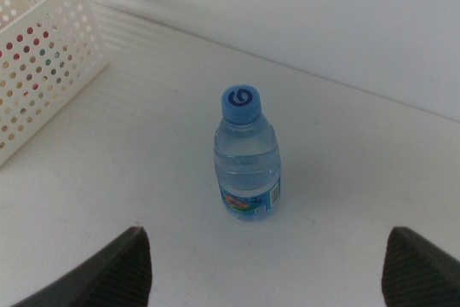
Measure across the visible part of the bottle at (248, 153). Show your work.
Real size ≈ 5.8 cm
Opposite edges: (214, 153), (278, 153)
Size in pixels = 278 - 214 = 64 px
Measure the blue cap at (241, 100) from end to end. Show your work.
Real size ≈ 3.0 cm
Opposite edges: (241, 84), (241, 124)
Size in pixels = 124 - 84 = 40 px
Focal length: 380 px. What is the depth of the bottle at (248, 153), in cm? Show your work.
Distance from the camera = focal length · real size / size in pixels = 380 · 5.8 / 64 = 34.4 cm
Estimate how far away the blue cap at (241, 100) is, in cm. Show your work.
Distance from the camera = focal length · real size / size in pixels = 380 · 3.0 / 40 = 28.5 cm
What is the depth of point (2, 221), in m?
0.444
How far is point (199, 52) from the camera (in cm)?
59.9
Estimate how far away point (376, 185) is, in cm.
45.5
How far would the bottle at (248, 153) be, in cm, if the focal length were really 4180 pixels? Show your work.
Distance from the camera = focal length · real size / size in pixels = 4180 · 5.8 / 64 = 378.8 cm
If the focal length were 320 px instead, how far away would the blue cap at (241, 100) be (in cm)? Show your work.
Distance from the camera = focal length · real size / size in pixels = 320 · 3.0 / 40 = 24.0 cm
